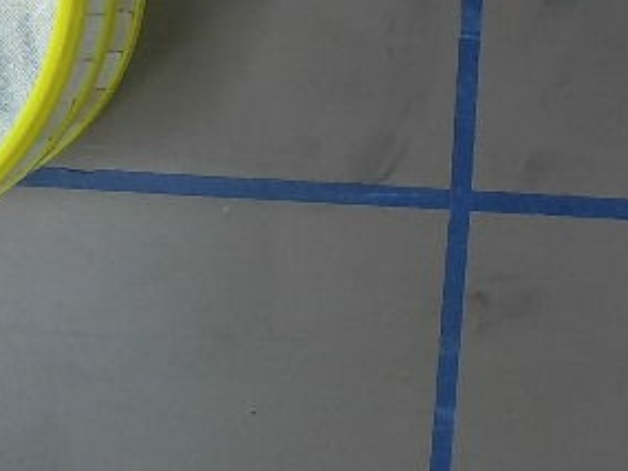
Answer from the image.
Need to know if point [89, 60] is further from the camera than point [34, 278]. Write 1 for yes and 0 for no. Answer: 0
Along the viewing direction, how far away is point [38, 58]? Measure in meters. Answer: Roughly 0.385 metres.
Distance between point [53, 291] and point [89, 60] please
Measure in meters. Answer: Looks like 0.143 metres.
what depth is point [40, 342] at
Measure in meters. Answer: Depth: 0.496 metres.
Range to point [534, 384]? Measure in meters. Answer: Close to 0.487 metres.
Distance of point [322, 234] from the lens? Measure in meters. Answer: Roughly 0.480 metres from the viewpoint.
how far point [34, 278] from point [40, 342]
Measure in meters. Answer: About 0.031 metres, straight-line.
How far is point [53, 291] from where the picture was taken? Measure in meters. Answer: 0.491 metres, roughly.
